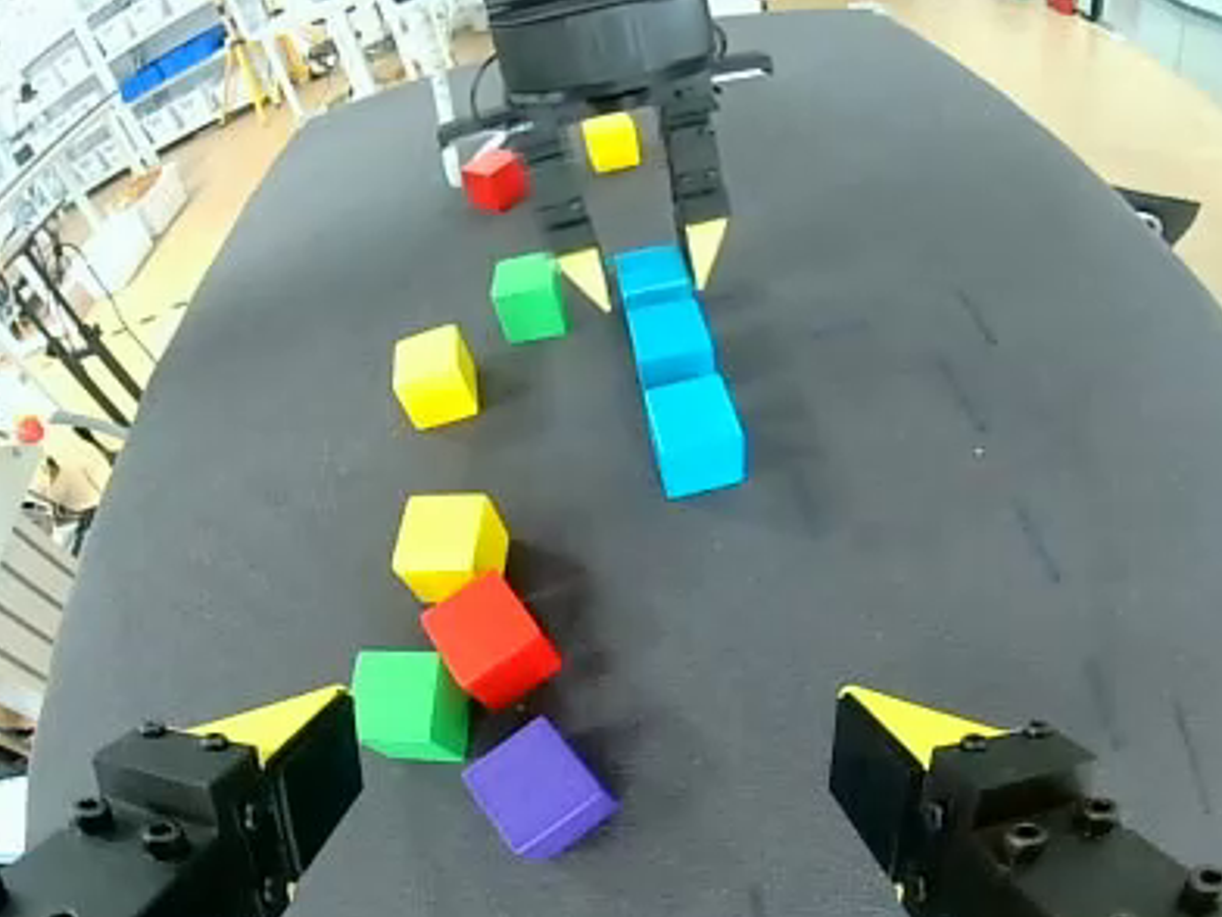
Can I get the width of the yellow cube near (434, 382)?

Close to 35 millimeters.

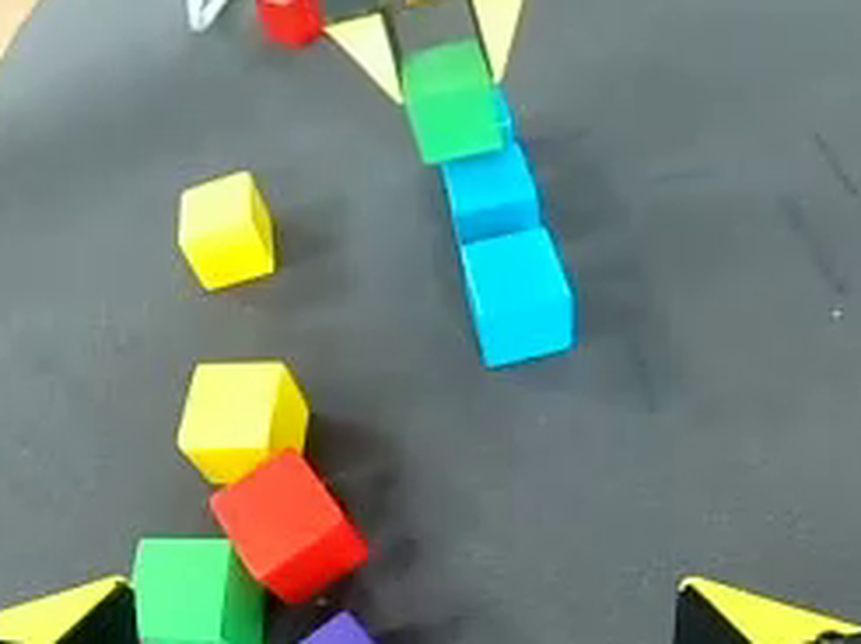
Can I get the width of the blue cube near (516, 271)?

Close to 32 millimeters.

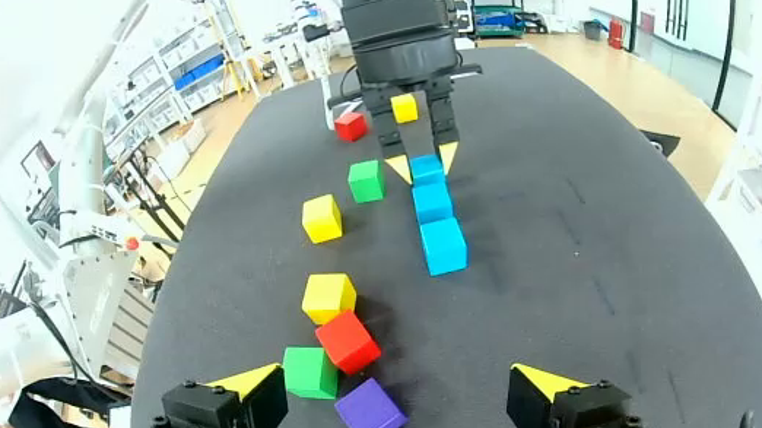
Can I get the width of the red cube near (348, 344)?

Close to 30 millimeters.

